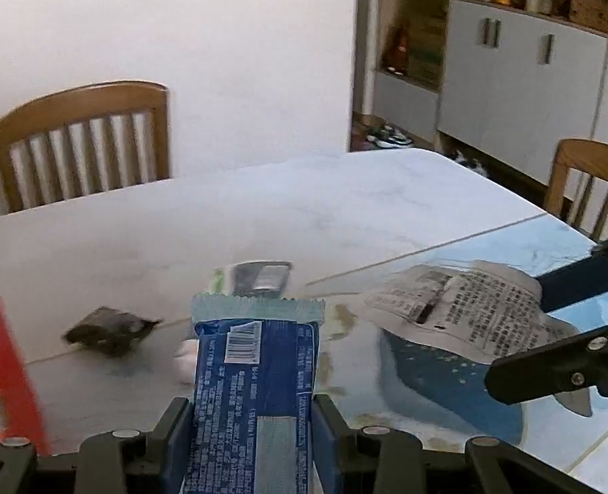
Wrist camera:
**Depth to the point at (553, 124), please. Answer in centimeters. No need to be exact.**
211 cm

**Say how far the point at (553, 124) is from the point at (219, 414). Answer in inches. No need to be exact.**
94 in

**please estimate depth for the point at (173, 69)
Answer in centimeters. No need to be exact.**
122 cm

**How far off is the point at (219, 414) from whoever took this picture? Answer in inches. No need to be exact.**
6 in

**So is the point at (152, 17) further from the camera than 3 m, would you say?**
No

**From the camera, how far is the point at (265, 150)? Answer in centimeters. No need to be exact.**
147 cm

